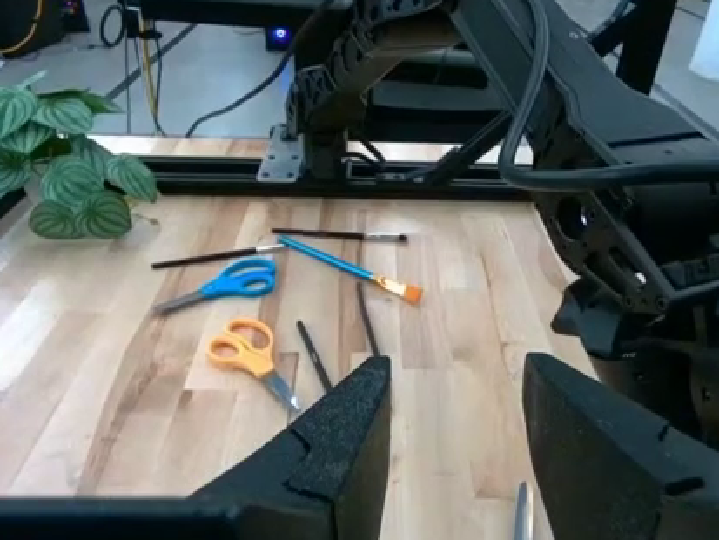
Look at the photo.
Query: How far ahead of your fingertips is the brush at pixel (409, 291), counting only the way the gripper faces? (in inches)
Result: 16.5 inches
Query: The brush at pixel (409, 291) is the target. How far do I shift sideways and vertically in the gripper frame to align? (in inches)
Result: 0.3 inches left and 5.7 inches down
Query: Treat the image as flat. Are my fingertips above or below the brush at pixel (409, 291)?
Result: below
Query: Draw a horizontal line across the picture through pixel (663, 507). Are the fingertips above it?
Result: yes
